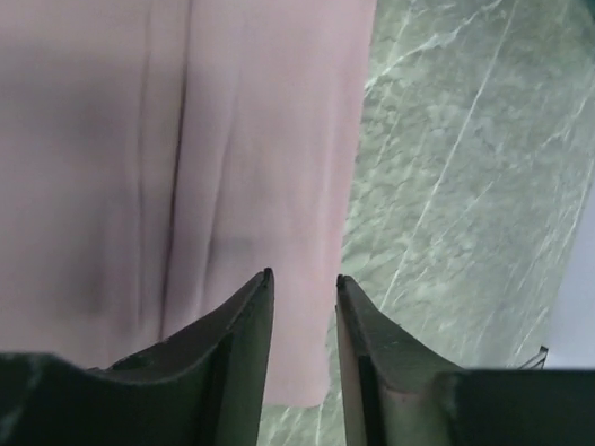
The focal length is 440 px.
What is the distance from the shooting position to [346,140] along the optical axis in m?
0.24

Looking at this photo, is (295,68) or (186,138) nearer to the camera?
(186,138)

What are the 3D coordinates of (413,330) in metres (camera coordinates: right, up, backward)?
(0.095, -0.088, -0.355)

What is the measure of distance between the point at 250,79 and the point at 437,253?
0.725 feet

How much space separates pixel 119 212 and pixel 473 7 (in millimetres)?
256

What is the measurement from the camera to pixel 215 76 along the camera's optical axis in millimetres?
178

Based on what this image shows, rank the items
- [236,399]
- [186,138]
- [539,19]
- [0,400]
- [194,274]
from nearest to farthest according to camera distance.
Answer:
[0,400], [236,399], [186,138], [194,274], [539,19]

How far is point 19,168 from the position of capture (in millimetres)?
143

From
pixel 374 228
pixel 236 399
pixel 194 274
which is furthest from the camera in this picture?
pixel 374 228

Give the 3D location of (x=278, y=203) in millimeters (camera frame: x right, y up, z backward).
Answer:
(-9, 9, -219)

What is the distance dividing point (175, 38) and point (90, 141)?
48mm

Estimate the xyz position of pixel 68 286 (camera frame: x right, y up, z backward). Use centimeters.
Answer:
(-8.3, -2.3, -16.3)

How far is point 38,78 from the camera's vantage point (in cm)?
13.9

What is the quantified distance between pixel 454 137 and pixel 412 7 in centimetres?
10.2

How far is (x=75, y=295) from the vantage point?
0.17 meters

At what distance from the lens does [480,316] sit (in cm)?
44.8

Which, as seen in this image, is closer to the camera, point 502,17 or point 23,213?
point 23,213

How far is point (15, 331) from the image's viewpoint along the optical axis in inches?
6.10

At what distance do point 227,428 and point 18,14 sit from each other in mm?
130

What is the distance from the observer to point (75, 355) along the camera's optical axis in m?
0.17

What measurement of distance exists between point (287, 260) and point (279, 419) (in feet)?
0.35

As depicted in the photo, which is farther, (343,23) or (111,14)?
(343,23)

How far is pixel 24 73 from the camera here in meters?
0.14
